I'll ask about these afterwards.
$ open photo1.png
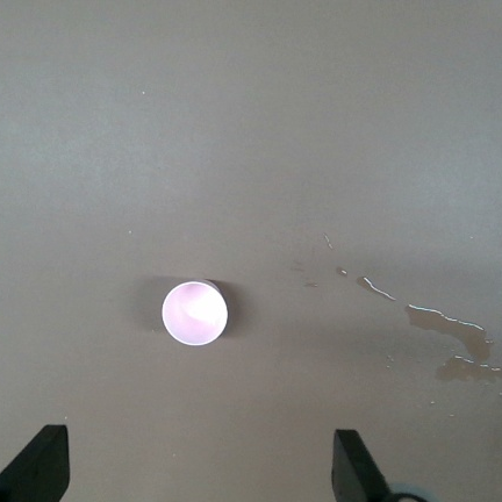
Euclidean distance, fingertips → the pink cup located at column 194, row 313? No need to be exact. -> ~43 cm
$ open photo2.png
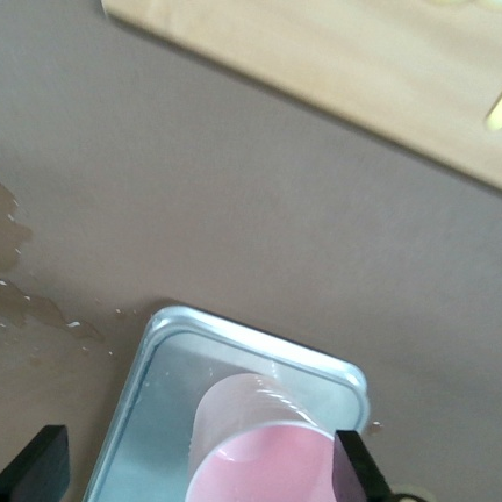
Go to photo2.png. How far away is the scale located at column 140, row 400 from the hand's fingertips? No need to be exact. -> ~10 cm
